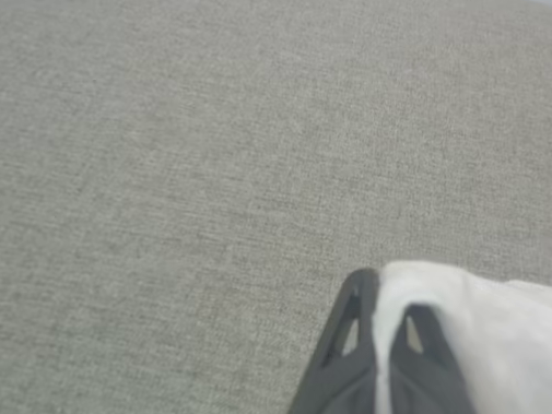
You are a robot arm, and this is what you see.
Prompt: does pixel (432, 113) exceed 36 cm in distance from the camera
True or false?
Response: False.

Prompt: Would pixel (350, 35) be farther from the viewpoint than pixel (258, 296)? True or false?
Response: True.

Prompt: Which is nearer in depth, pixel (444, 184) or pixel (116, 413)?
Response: pixel (116, 413)

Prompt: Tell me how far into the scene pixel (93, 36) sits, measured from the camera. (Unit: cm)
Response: 28.4

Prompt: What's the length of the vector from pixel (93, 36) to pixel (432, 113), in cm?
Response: 16.4

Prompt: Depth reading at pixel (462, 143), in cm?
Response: 23.5

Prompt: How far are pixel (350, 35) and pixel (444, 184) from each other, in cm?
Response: 12.5

